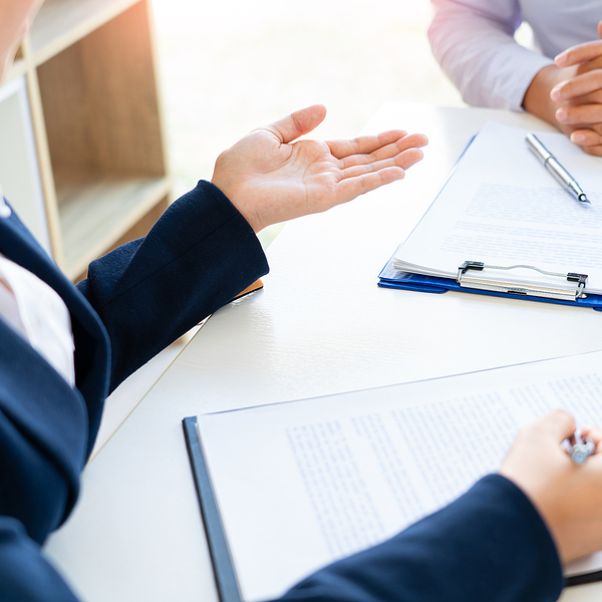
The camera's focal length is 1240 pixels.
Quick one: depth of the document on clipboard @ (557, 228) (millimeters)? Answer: 941 mm
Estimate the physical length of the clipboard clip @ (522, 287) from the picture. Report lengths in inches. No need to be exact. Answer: 4 in
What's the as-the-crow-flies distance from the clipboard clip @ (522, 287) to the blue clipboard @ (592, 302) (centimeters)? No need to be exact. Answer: 5 cm
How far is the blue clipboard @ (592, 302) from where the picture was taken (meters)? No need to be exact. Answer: 0.87 m
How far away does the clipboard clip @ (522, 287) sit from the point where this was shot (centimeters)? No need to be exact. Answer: 88 cm
